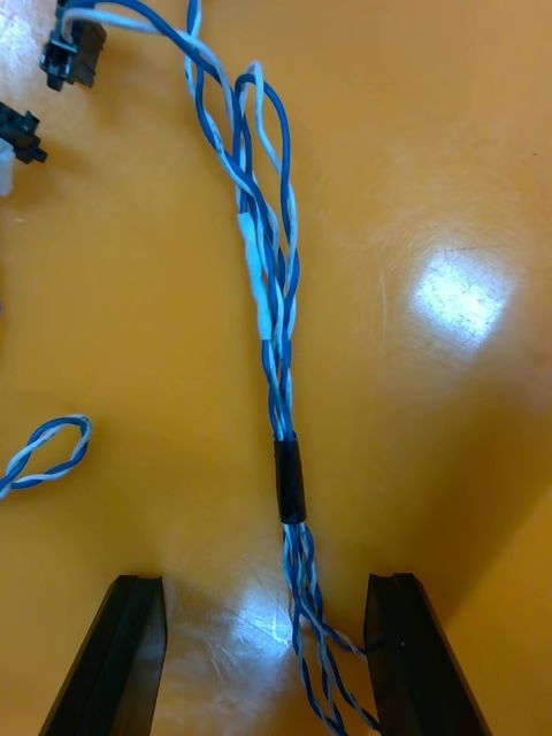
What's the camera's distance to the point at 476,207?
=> 3.5in
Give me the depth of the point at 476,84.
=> 3.2in
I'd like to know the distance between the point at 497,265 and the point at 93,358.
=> 3.2in
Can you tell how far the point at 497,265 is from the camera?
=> 3.6in
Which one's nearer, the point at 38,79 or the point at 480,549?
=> The point at 38,79
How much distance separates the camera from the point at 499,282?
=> 3.6in
